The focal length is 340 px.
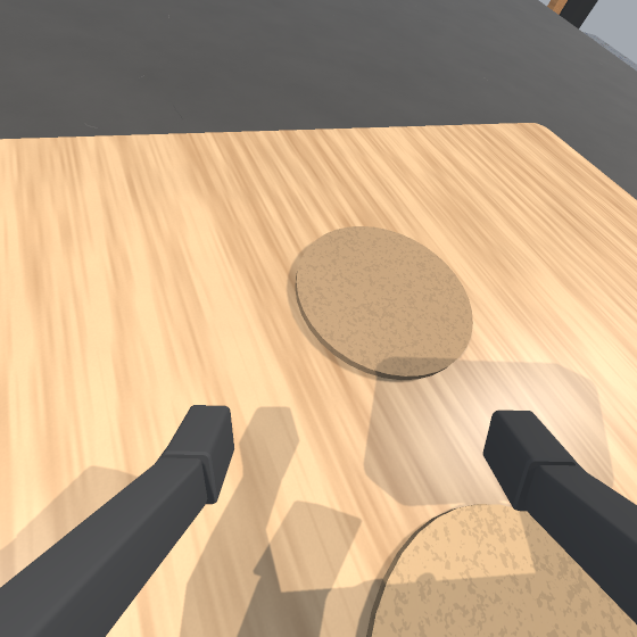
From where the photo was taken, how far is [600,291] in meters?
0.20

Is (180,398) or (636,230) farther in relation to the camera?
(636,230)

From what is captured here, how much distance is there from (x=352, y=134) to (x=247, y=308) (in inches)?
6.66

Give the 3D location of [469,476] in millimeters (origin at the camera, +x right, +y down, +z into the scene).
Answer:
(55, 58, 126)

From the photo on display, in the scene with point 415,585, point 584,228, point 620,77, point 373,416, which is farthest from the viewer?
point 620,77

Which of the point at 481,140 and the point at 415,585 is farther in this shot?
the point at 481,140

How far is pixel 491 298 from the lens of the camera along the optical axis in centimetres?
18.1

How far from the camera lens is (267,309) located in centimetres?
14.6

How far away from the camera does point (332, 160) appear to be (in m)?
0.22

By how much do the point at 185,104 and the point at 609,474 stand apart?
0.977 feet

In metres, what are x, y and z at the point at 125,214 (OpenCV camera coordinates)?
(-0.089, -0.048, 0.158)

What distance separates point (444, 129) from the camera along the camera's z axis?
0.28 meters

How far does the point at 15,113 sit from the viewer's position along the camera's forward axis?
7.11 inches

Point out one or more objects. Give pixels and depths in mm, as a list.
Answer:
- coaster [383,303]: 157 mm

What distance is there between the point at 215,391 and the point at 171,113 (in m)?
0.18

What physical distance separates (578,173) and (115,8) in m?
0.40

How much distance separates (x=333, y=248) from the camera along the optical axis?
170mm

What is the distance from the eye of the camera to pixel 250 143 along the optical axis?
21.0 cm
